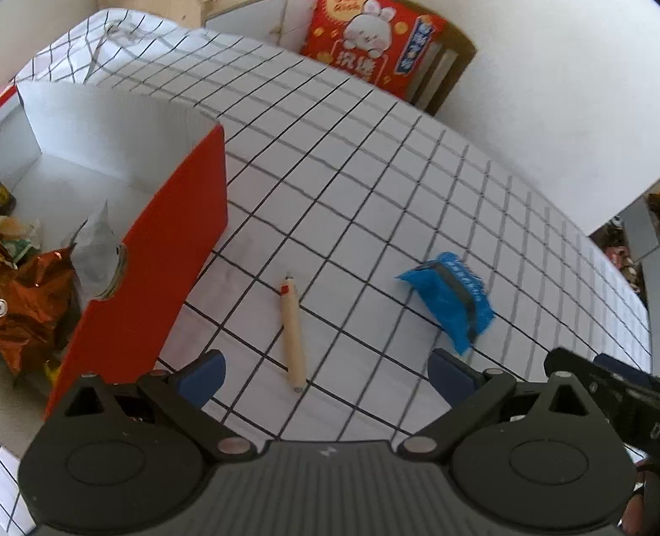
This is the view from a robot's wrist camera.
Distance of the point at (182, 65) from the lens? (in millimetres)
about 341 millimeters
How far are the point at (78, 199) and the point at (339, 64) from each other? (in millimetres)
about 792 millimeters
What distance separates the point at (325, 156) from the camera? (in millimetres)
about 310 millimeters
